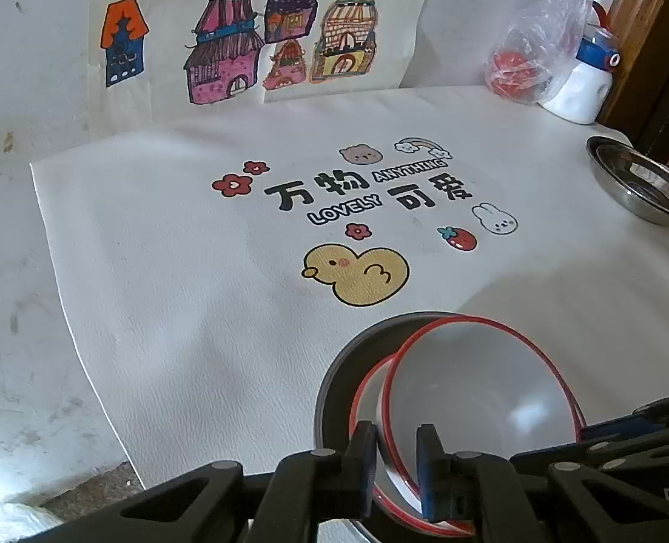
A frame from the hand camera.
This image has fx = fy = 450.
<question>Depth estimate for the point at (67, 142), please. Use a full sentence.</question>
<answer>Seen from the camera, the point at (67, 142) lies at a depth of 364mm.</answer>
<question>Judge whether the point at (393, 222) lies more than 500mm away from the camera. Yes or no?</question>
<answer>No</answer>
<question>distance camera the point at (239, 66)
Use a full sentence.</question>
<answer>Measured from the camera, the point at (239, 66) is 427mm away.</answer>
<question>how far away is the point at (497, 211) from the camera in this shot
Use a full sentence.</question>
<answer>From the look of it, the point at (497, 211) is 388mm from the camera.</answer>
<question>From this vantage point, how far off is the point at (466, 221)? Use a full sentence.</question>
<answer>The point at (466, 221) lies at roughly 369mm from the camera.</answer>
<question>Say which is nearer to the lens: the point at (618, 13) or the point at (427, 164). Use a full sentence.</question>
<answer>Of the point at (427, 164) and the point at (618, 13), the one nearer the lens is the point at (427, 164).</answer>
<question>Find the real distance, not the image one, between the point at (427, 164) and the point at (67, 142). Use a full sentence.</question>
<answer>The actual distance between the point at (427, 164) and the point at (67, 142) is close to 347mm.</answer>
